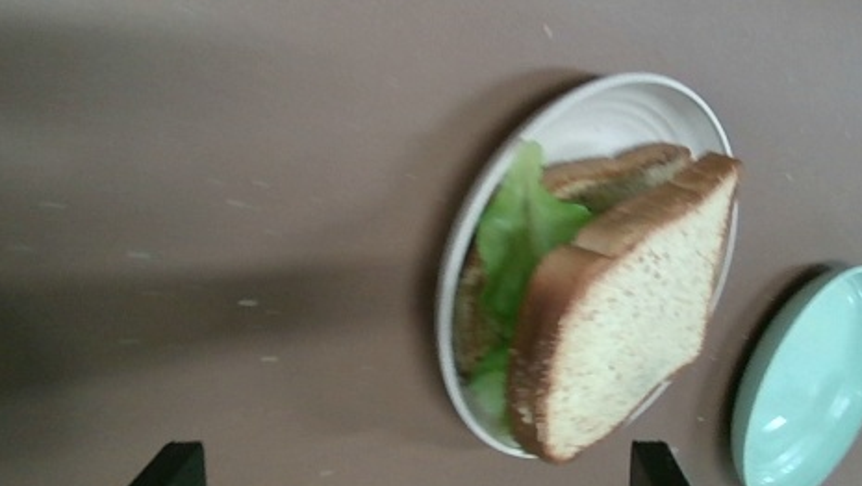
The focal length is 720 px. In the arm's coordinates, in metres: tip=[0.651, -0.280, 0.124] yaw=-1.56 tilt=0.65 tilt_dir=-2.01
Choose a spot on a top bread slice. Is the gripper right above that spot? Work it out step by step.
Top bread slice: pixel (614, 316)
Spot straight below the gripper: (233, 252)
Error right in the picture ≈ 0.129 m
Error up in the picture ≈ -0.038 m
Picture right, in the arm's axes = (cos(yaw), sin(yaw)) = (cos(-1.56), sin(-1.56)) = (0.011, -1.000)
Picture up, in the arm's axes = (-sin(yaw), cos(yaw)) = (1.000, 0.011)
Move = error right * picture right + error up * picture up = 0.129 * (0.011, -1.000) + (-0.038) * (1.000, 0.011) = (-0.037, -0.129) m
New position = tip + move = (0.651, -0.280) + (-0.037, -0.129) = (0.614, -0.409) m
Length of the move = sqrt((-0.037)^2 + (-0.129)^2) = 0.134 m
Lined up (within 0.02 m)? 0.134 >= 0.02, so no
